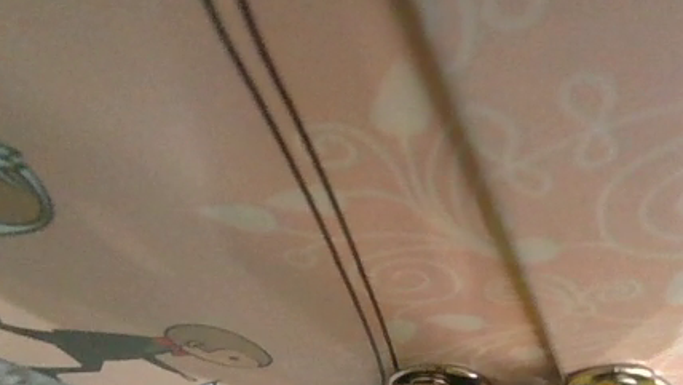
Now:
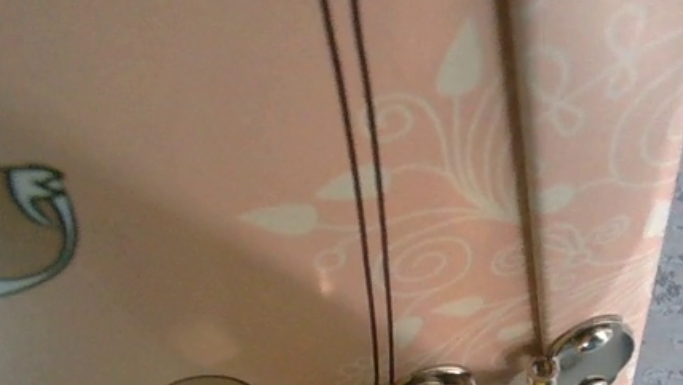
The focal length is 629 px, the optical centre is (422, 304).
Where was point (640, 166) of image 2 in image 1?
moved
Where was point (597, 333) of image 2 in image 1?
moved
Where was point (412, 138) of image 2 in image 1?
moved
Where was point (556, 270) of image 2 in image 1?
moved
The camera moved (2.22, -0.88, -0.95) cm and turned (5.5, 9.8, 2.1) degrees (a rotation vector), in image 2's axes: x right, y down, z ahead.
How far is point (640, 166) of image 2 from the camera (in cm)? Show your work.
In image 1: it moved, so can't triangulate
Estimated depth: about 6.2 cm
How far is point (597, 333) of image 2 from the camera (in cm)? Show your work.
In image 1: it moved, so can't triangulate
Estimated depth: about 8.4 cm
